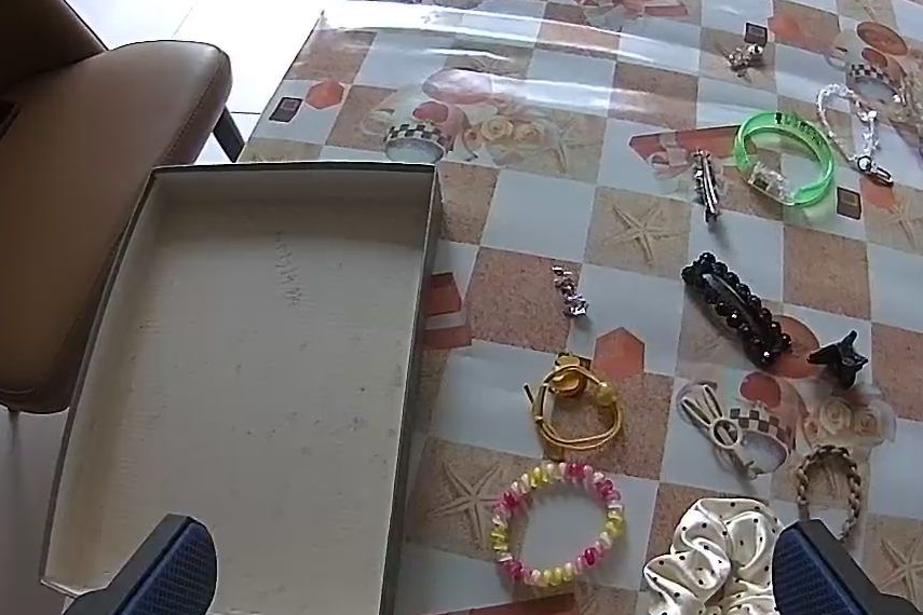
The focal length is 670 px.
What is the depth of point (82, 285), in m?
0.579
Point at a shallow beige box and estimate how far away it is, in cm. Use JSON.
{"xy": [245, 390], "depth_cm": 38.5}
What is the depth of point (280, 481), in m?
0.362
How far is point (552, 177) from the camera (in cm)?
44.9
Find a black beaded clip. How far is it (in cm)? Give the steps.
Location: (707, 277)
Endpoints: (695, 260), (778, 356)
Apparent span = sqrt((778 - 695)**2 + (356 - 260)**2) = 127 px
Actual span ~ 7.9 cm
Depth = focal length * actual span / apparent span = 670 * 7.9 / 127 = 41.7 cm
